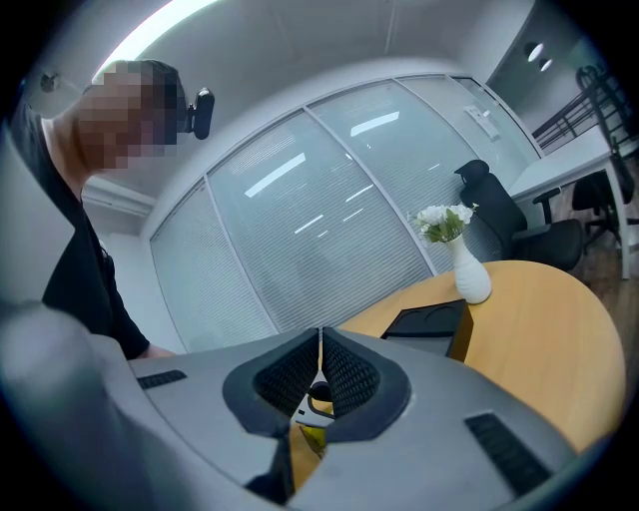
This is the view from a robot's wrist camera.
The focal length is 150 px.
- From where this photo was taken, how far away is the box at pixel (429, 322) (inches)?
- 11.6 in
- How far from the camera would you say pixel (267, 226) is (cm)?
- 101.4 cm
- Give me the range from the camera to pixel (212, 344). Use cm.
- 101.5 cm
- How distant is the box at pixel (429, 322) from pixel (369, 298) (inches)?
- 24.5 in
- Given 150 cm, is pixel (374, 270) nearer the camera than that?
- yes
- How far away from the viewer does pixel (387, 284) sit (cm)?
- 89.3 cm
